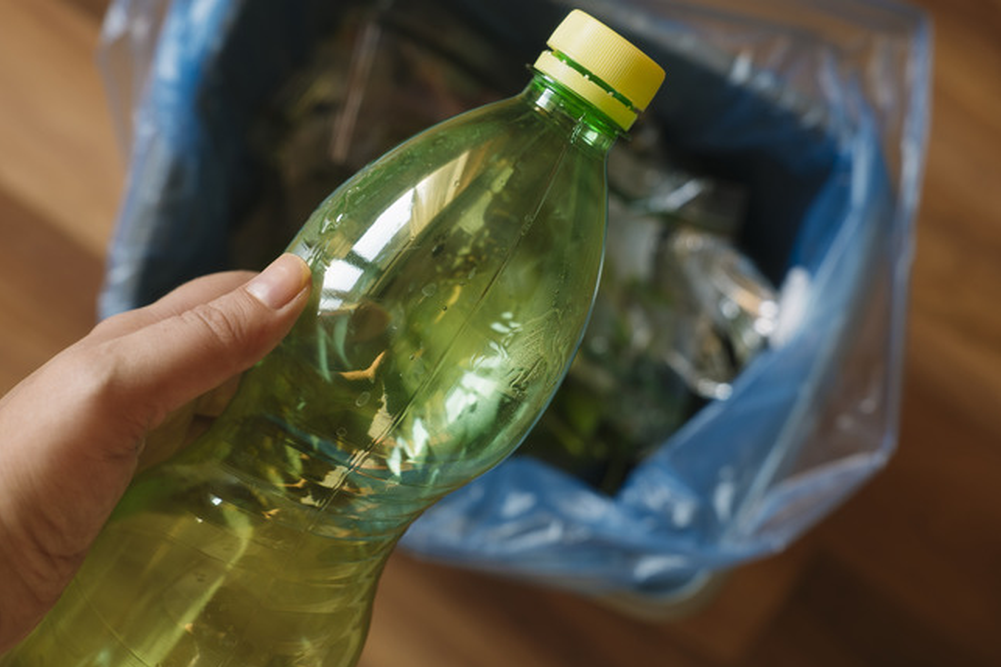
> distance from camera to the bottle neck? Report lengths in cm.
approximately 32.6 centimeters
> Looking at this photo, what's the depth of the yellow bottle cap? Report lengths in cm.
approximately 30.0 centimeters
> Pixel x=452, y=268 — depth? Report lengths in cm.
approximately 33.8 centimeters
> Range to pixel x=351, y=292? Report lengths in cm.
approximately 33.4 centimeters
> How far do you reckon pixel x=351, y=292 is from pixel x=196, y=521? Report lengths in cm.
approximately 7.6 centimeters
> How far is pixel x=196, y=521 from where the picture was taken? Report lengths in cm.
approximately 33.7 centimeters
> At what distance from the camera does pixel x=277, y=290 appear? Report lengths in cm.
approximately 32.1 centimeters
